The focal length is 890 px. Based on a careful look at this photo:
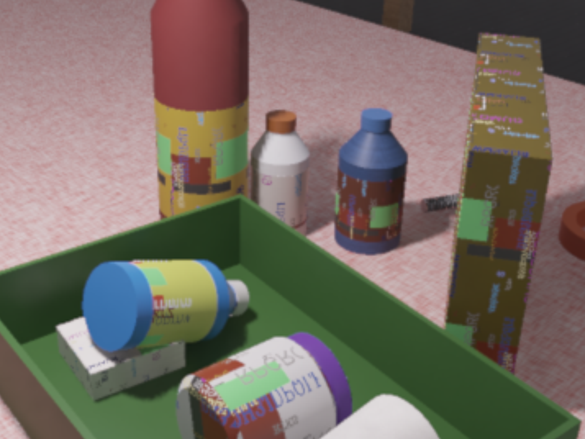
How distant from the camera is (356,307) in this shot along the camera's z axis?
0.72 metres

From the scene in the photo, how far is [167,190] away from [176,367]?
0.20 m

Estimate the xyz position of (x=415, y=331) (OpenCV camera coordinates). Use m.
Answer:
(0.092, 0.084, 0.667)

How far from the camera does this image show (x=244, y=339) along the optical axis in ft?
2.46

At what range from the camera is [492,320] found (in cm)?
65.3

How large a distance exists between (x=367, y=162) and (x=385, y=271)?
10.7 cm

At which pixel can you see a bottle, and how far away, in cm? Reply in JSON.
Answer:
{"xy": [200, 77], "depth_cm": 77.1}

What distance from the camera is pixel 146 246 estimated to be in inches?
30.46

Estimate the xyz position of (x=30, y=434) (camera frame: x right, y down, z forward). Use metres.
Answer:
(-0.188, 0.154, 0.641)

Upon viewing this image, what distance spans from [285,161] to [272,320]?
0.536ft

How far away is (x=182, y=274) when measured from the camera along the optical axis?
695 millimetres

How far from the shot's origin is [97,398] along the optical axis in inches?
26.68

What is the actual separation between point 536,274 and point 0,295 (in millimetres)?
491

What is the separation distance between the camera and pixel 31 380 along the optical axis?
59.8 cm

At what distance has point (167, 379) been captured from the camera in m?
0.70
